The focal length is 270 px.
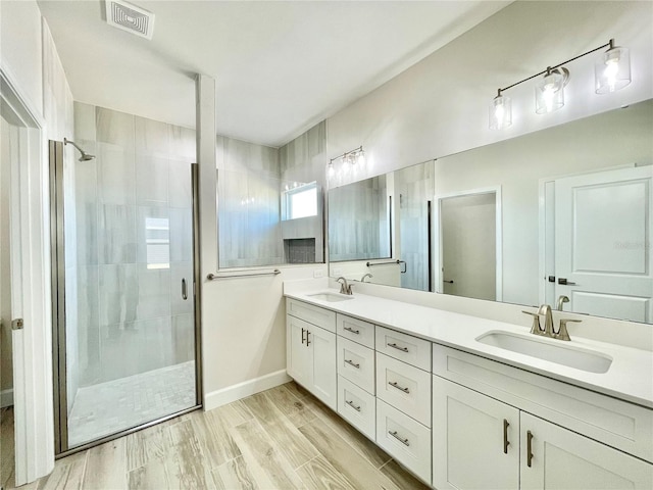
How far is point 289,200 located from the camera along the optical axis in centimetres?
333

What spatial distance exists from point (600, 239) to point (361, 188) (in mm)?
1697

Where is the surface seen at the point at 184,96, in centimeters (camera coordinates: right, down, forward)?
(-131, -136, 247)

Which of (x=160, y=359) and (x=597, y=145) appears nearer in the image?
(x=597, y=145)

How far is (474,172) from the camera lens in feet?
5.70

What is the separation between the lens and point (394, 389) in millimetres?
1494

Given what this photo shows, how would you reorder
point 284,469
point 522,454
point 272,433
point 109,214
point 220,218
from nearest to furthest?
point 522,454, point 284,469, point 272,433, point 109,214, point 220,218

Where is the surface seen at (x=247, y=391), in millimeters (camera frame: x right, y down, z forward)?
(-682, 1262, 2316)

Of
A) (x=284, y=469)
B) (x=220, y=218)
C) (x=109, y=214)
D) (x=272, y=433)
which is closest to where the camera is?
(x=284, y=469)

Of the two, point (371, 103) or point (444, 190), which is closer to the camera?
point (444, 190)

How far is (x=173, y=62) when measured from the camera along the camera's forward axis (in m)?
2.03

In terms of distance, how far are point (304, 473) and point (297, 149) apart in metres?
3.15

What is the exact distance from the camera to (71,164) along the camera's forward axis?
6.98ft

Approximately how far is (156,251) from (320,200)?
1.68 metres

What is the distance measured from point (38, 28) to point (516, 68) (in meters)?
2.72

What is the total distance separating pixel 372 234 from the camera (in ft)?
8.16

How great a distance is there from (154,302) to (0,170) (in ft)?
4.88

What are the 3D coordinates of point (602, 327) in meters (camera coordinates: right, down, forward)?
(1.28, 0.38, 1.25)

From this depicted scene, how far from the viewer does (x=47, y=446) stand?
1.52 m

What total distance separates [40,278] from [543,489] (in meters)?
2.54

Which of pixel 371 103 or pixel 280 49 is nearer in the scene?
pixel 280 49

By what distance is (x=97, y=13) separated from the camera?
159cm

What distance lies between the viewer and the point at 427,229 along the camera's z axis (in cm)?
203
